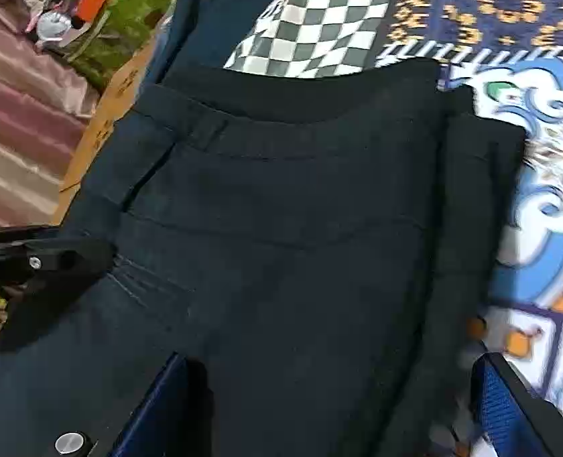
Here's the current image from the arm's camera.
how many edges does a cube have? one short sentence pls A cube has 12 edges.
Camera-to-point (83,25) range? Roughly 54.0 inches from the viewpoint.
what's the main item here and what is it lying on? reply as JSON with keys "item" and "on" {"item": "dark folded garment", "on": "patterned cloth"}
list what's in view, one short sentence A dark folded garment that looks like pants, a colorful patterned cloth, some shiny pink fabric and parts of a gripper are in view.
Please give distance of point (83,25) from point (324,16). It's about 61.0 inches.
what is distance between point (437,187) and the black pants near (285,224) Roughly 2.0 inches in a straight line.
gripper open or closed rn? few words It's open.
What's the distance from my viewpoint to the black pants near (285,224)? Close to 5.5 inches.
